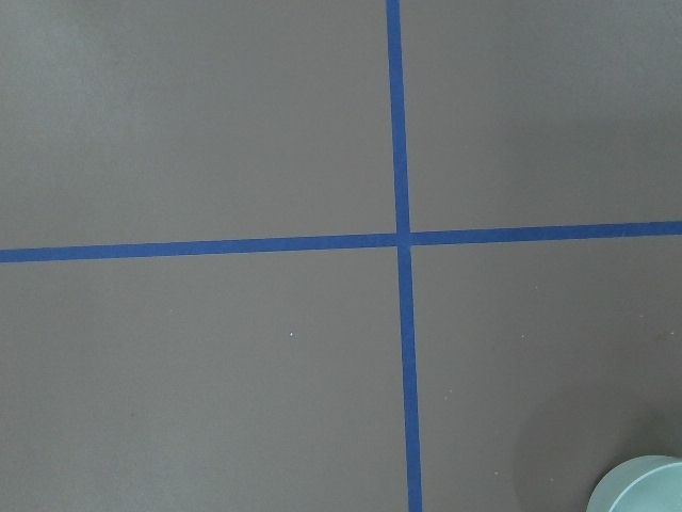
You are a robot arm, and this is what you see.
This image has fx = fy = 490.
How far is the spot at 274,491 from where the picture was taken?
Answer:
The camera is 366 mm from the spot at 274,491.
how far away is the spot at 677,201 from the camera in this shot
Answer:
360 mm.
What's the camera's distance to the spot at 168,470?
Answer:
Its depth is about 369 mm.
